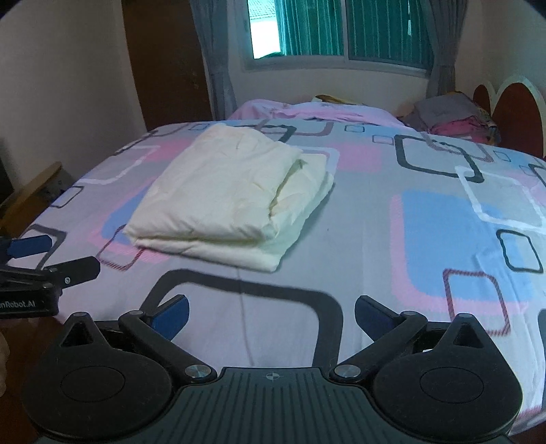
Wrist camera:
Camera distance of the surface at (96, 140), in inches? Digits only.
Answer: 73.5
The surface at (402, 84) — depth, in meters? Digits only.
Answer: 1.637
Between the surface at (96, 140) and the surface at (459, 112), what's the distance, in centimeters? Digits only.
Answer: 300.8
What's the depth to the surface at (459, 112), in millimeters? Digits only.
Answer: 1209
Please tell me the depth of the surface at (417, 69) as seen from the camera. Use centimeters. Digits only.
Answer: 152.5
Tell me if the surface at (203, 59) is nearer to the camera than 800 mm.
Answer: nope
